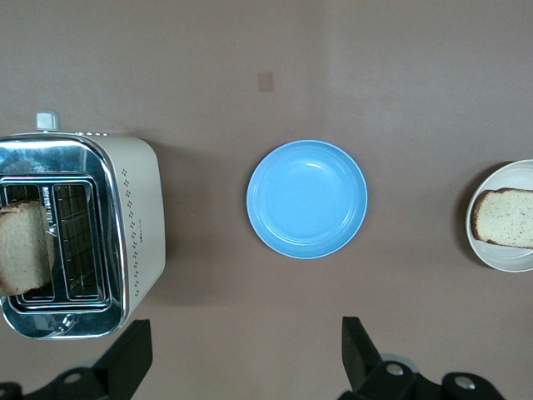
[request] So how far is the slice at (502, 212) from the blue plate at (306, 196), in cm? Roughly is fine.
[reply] Approx. 34 cm
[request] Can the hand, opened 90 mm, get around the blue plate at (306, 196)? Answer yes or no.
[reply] No
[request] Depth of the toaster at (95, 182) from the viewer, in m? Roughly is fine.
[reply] Approx. 0.36 m
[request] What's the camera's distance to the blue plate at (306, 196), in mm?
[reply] Approx. 544 mm
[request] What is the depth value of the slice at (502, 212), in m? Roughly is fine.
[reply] Approx. 0.55 m
